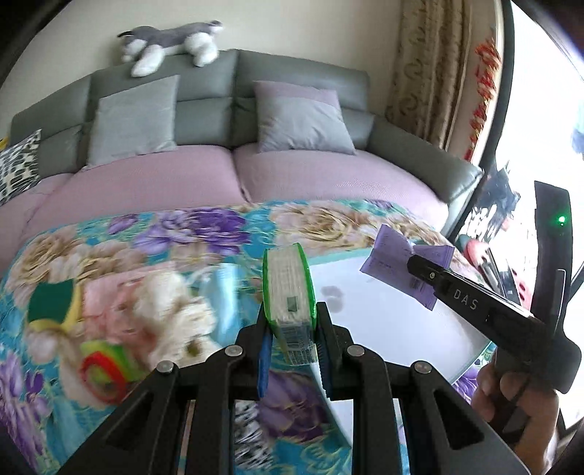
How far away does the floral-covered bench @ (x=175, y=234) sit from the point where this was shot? 35.1 cm
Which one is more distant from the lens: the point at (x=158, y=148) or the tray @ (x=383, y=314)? The point at (x=158, y=148)
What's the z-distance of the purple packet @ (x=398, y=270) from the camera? 21.9 cm
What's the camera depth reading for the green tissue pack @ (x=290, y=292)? 10.1 cm
